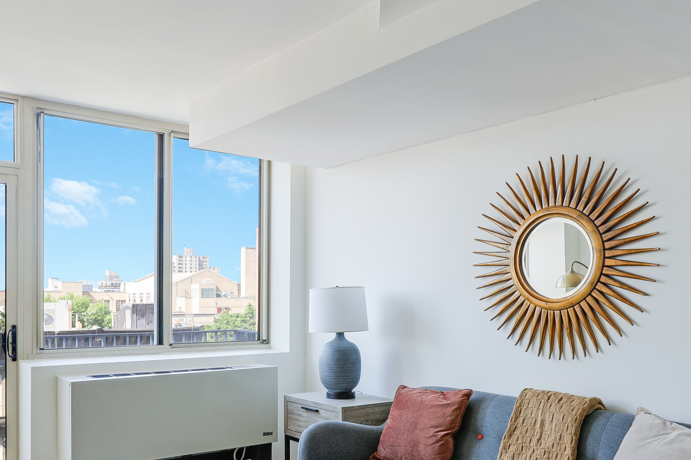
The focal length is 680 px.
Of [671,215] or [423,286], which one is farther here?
[423,286]

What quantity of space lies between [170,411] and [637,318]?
2.58 metres

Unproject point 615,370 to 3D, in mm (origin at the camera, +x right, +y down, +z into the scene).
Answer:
(1196, 635, 3019)

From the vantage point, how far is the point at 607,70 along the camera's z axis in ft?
9.26

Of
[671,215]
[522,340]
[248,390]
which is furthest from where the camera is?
[248,390]

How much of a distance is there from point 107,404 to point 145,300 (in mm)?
923

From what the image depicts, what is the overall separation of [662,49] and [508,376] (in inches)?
66.5

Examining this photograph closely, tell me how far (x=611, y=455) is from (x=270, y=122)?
2232mm

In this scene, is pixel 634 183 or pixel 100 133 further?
pixel 100 133

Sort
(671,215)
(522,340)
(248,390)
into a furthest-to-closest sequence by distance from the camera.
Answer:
(248,390)
(522,340)
(671,215)

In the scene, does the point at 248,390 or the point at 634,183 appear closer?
the point at 634,183

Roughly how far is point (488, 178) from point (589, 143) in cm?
59

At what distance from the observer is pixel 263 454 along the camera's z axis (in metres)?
4.33

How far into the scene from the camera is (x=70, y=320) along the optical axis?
4.10 metres

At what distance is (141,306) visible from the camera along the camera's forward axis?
4.42 meters

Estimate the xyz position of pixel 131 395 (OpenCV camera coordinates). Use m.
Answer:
(-1.23, 0.96, 3.76)

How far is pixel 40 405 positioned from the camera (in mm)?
3689

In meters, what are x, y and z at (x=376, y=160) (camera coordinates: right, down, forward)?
(0.19, -0.42, 4.37)

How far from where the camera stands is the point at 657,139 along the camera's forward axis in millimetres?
2958

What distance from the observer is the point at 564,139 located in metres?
3.31

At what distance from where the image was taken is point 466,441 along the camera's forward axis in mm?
3300

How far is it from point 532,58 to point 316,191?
2.40 m

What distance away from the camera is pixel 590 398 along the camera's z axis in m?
3.00
